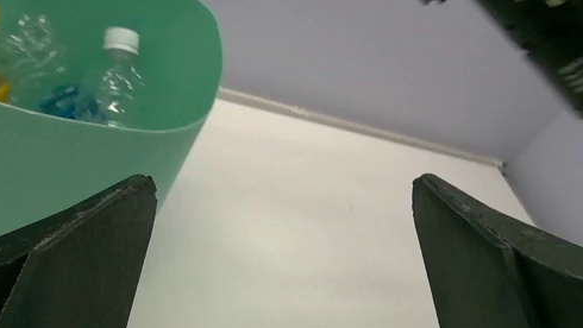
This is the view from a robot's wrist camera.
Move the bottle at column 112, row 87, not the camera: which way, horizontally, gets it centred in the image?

Right.

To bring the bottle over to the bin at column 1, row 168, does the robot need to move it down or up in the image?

Down.

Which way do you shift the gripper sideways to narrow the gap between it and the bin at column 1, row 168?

Left.

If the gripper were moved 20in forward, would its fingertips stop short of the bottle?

No.

